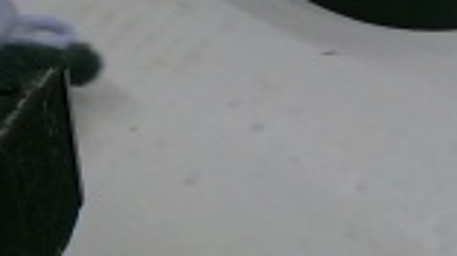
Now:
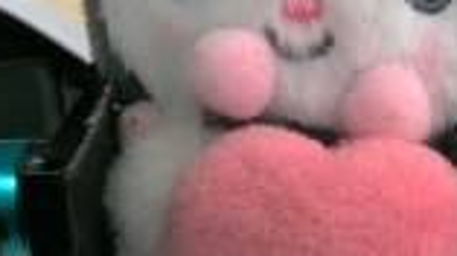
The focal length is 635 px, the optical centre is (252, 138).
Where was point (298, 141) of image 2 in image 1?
out of view
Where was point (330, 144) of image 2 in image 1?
out of view
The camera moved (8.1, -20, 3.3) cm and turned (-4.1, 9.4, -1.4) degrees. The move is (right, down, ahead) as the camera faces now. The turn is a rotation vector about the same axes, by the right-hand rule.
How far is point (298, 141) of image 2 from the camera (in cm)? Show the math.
In image 1: out of view, so can't triangulate
Depth ≈ 7.6 cm
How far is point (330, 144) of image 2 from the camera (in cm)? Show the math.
In image 1: out of view, so can't triangulate
Depth ≈ 8.5 cm
